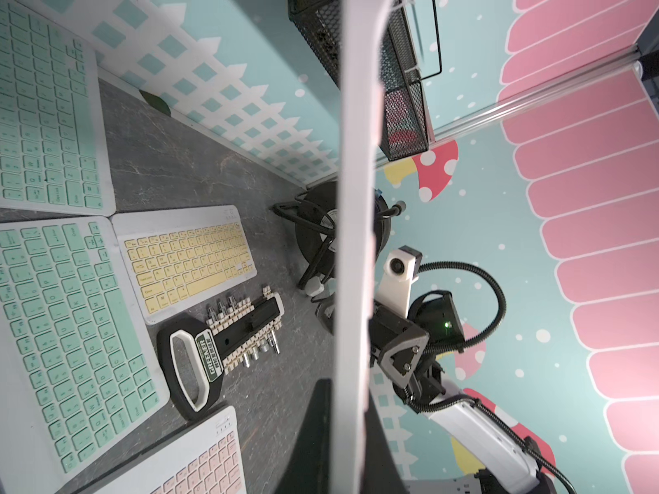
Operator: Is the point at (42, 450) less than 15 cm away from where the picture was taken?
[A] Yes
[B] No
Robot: B
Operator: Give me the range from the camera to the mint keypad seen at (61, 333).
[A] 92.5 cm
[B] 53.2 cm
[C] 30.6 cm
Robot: C
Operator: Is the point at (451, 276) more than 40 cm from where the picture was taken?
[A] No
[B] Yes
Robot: B
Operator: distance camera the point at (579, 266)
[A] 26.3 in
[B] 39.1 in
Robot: A
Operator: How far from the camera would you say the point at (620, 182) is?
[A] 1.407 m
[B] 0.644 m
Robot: B
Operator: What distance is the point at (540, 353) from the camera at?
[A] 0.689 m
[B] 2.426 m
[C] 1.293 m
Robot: A
